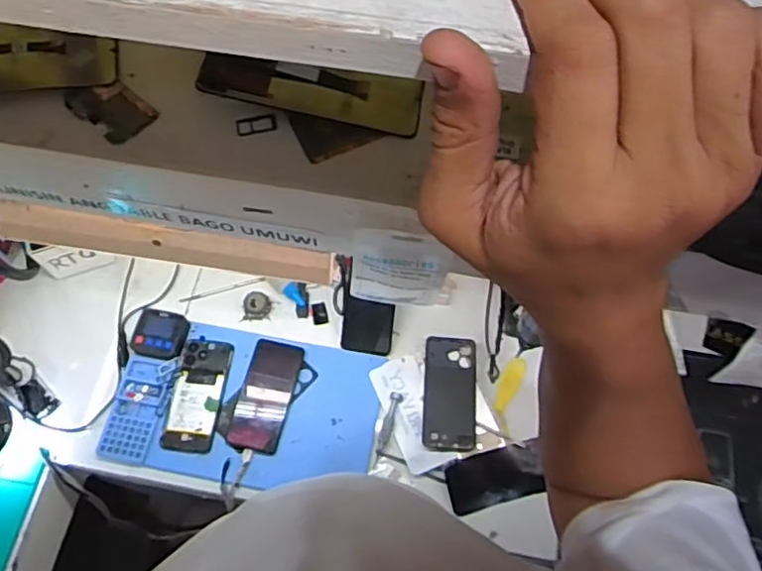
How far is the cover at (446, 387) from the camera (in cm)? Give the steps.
Edges: (448, 337), (448, 451)
Physical size: about 16.8 cm
Size in pixels = 451 - 337 = 114 px
Focal length: about 600 px
Distance from the camera = focal length * physical size / size in pixels = 600 * 16.8 / 114 = 88.4 cm
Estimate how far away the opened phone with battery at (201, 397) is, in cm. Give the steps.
Edges: (212, 340), (183, 452)
Physical size: about 16.8 cm
Size in pixels = sqrt((212 - 183)^2 + (452 - 340)^2) = 116 px
Distance from the camera = focal length * physical size / size in pixels = 600 * 16.8 / 116 = 86.9 cm
